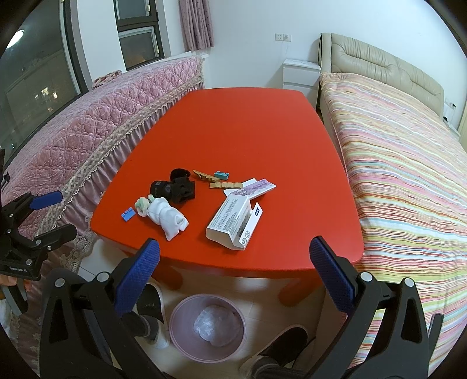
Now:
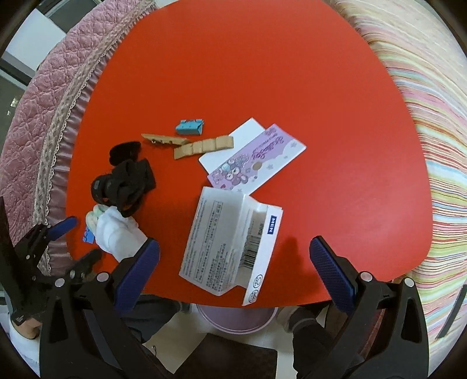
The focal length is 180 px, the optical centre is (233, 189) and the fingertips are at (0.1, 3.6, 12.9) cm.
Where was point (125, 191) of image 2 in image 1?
[183, 189]
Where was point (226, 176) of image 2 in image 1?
[239, 193]
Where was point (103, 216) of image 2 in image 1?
[160, 199]
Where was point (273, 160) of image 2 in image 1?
[261, 189]
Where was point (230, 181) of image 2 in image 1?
[241, 194]
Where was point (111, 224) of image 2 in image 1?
[165, 203]
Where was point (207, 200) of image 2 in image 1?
[230, 198]
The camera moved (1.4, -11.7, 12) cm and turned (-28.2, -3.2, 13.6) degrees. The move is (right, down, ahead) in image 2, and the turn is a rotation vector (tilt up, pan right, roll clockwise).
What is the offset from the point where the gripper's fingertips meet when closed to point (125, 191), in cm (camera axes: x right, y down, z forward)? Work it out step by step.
Same point in image 1: (183, 189)
Lens distortion: significant, but it mostly cancels in the depth
Corrected for the turn = (183, 189) rotated by (28.2, 3.2, -13.6) degrees = (179, 107)
Parallax in y = 107 − 191 = -84 px
Pixels from centre = 107 − 189 = -82 px
Depth = (focal length × move down − pixels from centre × move ahead) ÷ parallax = (180 × (-11.7) − (-82) × 12) ÷ (-84) = (-2106 − (-984)) ÷ (-84) = -1122 ÷ (-84) = 13.4 cm
Right of the camera ≈ -9.2 cm
Down from the camera ≈ 0.2 cm
From the fingertips = (right, down, depth) − fingertips = (-9.2, 0.2, 13.4) − (0.1, 3.6, 12.9) = (-9.3, -3.4, 0.5) cm
If I closed now, would that point be between the fingertips? no
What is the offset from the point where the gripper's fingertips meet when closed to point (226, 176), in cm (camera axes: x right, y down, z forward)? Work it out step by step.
Same point in image 1: (239, 193)
Lens distortion: small
Corrected for the turn = (239, 193) rotated by (28.2, 3.2, -13.6) degrees = (240, 95)
Parallax in y = 95 − 176 = -81 px
Pixels from centre = 95 − 189 = -94 px
Depth = (focal length × move down − pixels from centre × move ahead) ÷ parallax = (180 × (-11.7) − (-94) × 12) ÷ (-81) = (-2106 − (-1128)) ÷ (-81) = -978 ÷ (-81) = 12.1 cm
Right of the camera = (x − centre x) × depth ÷ focal length = (226 − 233) × 12.1 ÷ 180 = -0.5 cm
Down from the camera = (y − centre y) × depth ÷ focal length = (176 − 189) × 12.1 ÷ 180 = -0.9 cm
From the fingertips = (right, down, depth) − fingertips = (-0.5, -0.9, 12.1) − (0.1, 3.6, 12.9) = (-0.6, -4.5, -0.8) cm
If I closed now, would that point be between the fingertips? no
